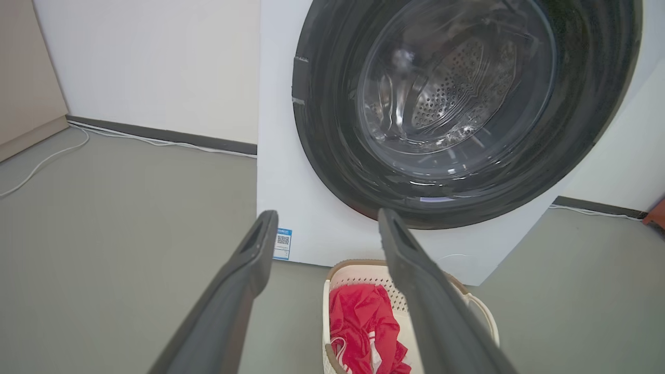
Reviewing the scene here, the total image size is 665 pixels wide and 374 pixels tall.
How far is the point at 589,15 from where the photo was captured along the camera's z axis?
32.2 cm

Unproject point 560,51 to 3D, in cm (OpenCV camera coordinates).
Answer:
(34.2, -21.9, 36.1)

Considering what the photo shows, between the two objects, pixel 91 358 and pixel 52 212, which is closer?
pixel 91 358

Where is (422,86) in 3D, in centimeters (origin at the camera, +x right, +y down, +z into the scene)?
(16.8, -20.6, 46.8)

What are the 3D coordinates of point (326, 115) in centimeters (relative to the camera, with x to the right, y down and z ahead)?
(-0.8, -14.7, 45.7)

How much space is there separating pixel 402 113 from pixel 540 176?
0.285 m

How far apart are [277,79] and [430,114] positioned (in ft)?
0.966

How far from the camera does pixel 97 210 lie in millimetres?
704

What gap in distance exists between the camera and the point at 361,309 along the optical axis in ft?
1.723

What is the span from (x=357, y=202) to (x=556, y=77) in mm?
395

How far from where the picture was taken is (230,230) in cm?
75.7

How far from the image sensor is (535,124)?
44.1 cm

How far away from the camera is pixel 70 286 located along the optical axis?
0.532 m

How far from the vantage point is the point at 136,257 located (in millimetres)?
624

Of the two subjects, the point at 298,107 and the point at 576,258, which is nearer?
the point at 298,107

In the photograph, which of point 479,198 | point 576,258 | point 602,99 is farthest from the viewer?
point 576,258

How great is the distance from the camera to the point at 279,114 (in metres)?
0.478

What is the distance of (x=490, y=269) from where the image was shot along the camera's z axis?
2.257ft

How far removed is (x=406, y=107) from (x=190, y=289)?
2.043ft

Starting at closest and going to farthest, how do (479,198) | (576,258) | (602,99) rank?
(602,99) → (479,198) → (576,258)

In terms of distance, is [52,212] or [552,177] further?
[52,212]

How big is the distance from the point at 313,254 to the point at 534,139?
55.0cm

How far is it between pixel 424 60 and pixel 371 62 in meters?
0.097
